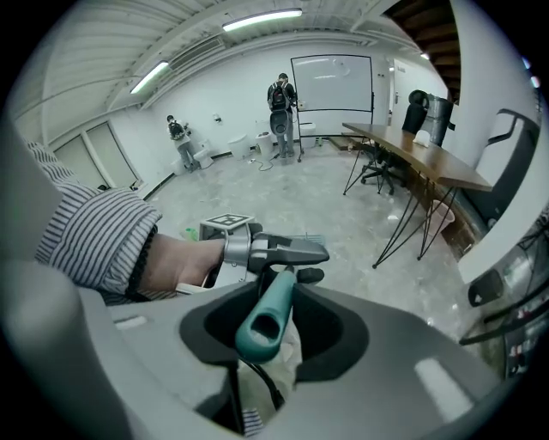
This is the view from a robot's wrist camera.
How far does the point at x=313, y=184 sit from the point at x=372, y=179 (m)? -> Around 0.84 metres.
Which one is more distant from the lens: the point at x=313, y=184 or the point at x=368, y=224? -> The point at x=313, y=184.
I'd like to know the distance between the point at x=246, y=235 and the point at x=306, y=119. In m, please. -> Around 3.69 metres.
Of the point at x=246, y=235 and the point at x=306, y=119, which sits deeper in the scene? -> The point at x=306, y=119.
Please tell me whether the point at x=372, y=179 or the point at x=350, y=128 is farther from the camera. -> The point at x=372, y=179.
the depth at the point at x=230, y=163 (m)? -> Around 2.88 metres.
